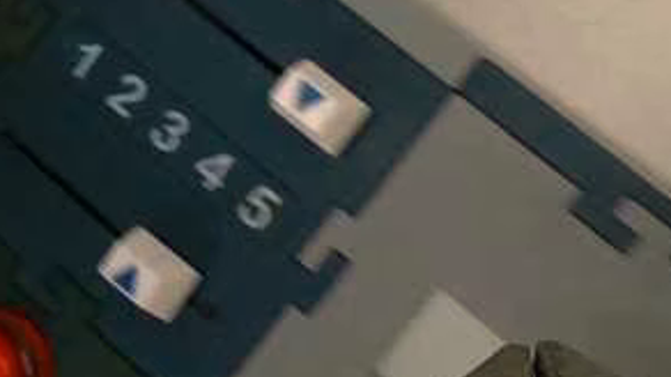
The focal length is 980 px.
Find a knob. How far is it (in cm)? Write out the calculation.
Pixel: (320, 104)
Edge pixels: (282, 77), (353, 134)
Span in pixels = √((353 - 282)² + (134 - 77)²) = 91 px
Real span ≈ 2.0 cm
Depth = focal length × real span / span in pixels = 980 × 2.0 / 91 = 21.5 cm
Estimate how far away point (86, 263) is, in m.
0.240
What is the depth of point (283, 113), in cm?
22.2
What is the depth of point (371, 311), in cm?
22.6
